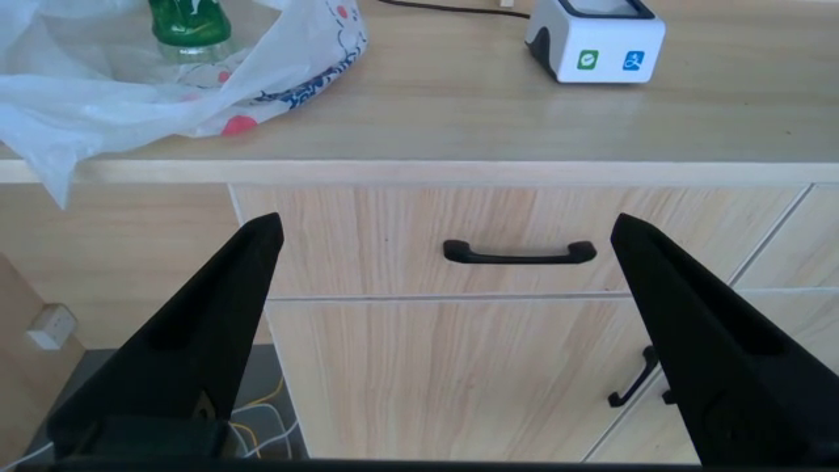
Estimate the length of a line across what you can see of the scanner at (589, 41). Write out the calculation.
True span ≈ 13.4 cm
Edge pixels: (525, 41), (662, 41)
Apparent span = 662 - 525 = 137 px
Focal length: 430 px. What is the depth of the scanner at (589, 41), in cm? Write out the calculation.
Distance from the camera = focal length · true span / apparent span = 430 · 13.4 / 137 = 42.1 cm
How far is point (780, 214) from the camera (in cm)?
36.6
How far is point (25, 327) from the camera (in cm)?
102.8
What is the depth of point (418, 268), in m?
0.383
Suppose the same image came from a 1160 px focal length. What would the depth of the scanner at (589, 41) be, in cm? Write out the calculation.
Distance from the camera = focal length · true span / apparent span = 1160 · 13.4 / 137 = 113.5 cm
